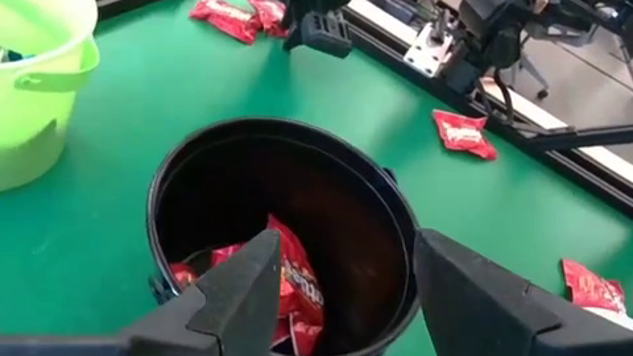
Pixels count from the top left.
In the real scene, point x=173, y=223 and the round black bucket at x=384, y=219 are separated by 12.5 centimetres, point to point.
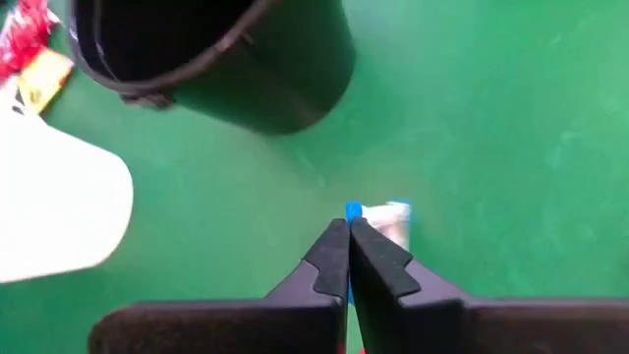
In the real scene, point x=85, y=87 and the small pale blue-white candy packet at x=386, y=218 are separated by 37.2 centimetres, point to point.
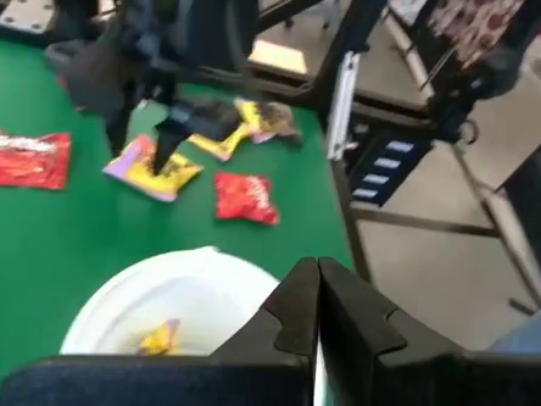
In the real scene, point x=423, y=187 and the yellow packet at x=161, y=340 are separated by 192.6 centimetres, point to point.
